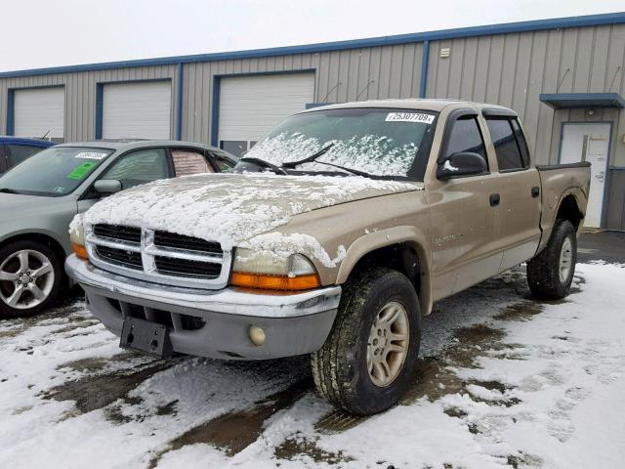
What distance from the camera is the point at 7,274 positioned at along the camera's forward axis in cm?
453

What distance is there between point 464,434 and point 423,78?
42.4 feet

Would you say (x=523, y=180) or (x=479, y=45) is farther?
(x=479, y=45)

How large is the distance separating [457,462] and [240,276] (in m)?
1.30

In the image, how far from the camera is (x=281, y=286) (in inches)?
101

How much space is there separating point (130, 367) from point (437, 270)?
2.08m

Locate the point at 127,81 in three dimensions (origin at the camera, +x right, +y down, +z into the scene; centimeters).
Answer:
(-677, -559, 2055)

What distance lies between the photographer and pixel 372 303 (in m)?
2.86

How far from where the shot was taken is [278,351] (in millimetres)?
2598

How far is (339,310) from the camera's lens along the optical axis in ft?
9.25

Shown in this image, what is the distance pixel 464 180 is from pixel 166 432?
2.45 metres

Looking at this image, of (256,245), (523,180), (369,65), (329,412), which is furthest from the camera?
(369,65)

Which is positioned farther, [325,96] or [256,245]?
[325,96]

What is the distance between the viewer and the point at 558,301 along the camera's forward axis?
5.64 m

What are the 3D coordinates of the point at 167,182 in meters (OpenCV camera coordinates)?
(-0.95, -0.34, 3.68)

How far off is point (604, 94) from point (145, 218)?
444 inches

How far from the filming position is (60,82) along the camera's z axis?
73.3 ft

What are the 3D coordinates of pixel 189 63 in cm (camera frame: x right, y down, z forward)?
(-414, -575, 1897)

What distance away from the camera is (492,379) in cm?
354

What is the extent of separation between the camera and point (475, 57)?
45.4ft

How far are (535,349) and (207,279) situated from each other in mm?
2663

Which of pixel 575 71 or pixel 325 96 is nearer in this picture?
pixel 575 71

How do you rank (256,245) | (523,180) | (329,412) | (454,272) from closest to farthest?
(256,245), (329,412), (454,272), (523,180)
